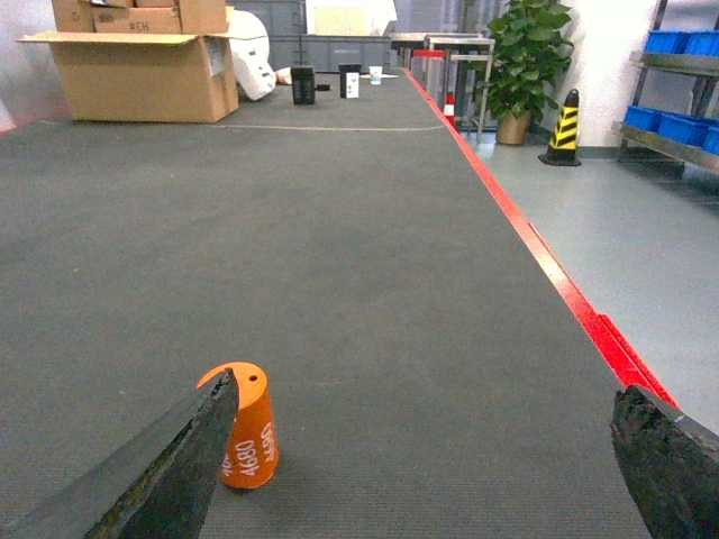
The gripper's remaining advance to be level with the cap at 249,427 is 12.0 cm.
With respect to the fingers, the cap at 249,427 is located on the left.
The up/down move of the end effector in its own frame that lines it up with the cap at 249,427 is 15.0 cm down.
